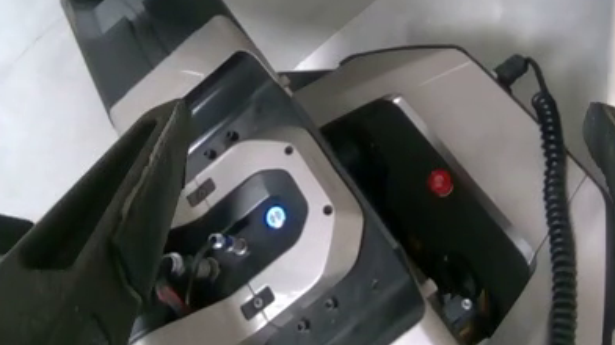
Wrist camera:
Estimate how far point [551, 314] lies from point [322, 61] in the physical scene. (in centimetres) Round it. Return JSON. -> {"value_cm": 68}
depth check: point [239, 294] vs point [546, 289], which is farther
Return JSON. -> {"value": "point [546, 289]"}
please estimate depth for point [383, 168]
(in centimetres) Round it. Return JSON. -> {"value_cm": 60}
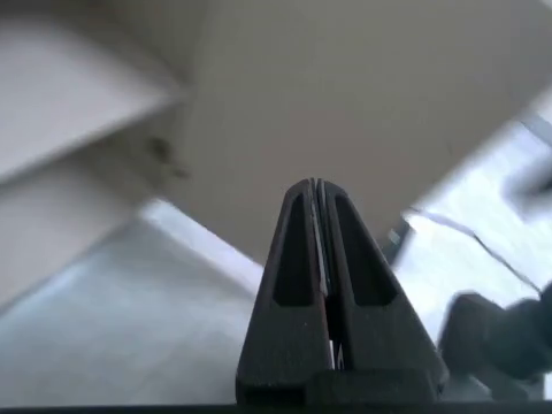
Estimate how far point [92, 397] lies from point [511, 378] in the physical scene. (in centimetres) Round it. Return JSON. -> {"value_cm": 65}
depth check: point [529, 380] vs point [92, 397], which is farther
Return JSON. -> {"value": "point [92, 397]"}
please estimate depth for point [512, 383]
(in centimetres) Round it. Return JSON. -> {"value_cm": 41}
